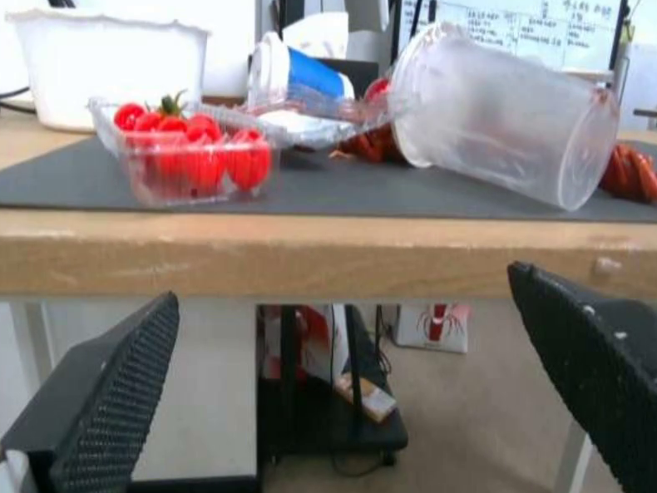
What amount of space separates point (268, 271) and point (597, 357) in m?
0.127

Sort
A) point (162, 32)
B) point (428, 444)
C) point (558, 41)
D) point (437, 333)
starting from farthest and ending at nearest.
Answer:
point (558, 41) → point (437, 333) → point (428, 444) → point (162, 32)

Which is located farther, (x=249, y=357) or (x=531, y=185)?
(x=249, y=357)

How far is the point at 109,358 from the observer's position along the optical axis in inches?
3.20

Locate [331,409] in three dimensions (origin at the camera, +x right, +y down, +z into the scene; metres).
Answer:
(0.011, 0.363, 1.189)

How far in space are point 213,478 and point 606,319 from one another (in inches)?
41.62

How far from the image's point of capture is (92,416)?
72 mm

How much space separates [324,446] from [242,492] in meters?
0.231

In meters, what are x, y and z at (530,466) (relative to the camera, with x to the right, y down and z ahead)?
(0.589, 0.483, 1.187)

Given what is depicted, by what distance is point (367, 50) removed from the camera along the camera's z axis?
2.704 meters

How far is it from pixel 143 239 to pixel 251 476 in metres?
0.949

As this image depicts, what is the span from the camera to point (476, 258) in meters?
0.195

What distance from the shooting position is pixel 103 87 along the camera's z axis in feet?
1.319

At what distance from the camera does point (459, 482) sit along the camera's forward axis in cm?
111.7

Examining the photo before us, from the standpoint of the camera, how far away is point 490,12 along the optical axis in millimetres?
2613

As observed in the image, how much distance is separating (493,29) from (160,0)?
2.470m

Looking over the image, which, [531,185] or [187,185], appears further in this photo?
[531,185]

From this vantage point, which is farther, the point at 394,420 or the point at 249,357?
the point at 394,420

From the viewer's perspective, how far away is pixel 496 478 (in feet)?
3.741

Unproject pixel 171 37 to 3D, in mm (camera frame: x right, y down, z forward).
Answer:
(-166, -167, 422)

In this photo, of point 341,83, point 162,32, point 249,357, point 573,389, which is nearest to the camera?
point 573,389

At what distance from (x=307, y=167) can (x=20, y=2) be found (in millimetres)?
709

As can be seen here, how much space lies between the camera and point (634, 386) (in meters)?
0.075
